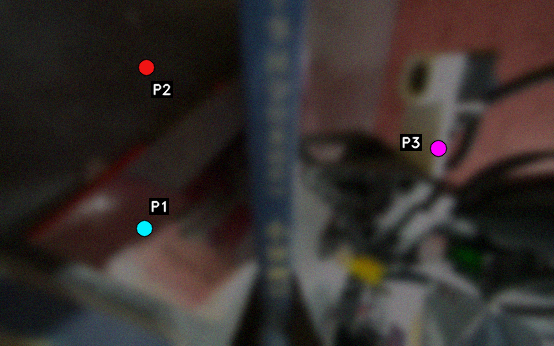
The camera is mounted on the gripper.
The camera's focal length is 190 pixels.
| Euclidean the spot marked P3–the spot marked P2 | 194 mm. |
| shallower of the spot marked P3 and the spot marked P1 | The spot marked P1. |
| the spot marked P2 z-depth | 85 mm. |
